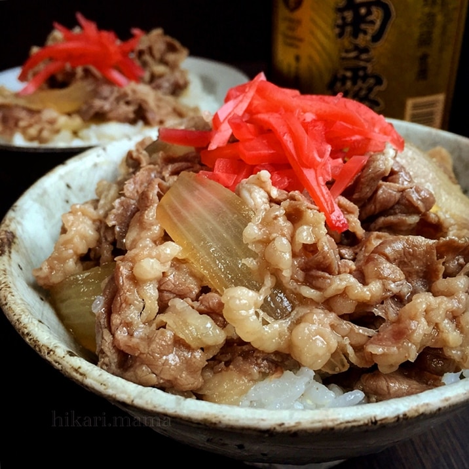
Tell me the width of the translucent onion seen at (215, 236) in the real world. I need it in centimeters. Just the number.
2.1
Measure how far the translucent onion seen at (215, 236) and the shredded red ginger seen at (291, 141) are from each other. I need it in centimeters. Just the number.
3.4
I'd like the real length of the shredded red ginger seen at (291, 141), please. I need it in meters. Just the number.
0.069
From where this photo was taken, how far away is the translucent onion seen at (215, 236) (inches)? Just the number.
8.2
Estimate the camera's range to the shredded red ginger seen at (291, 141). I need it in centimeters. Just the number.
21.5
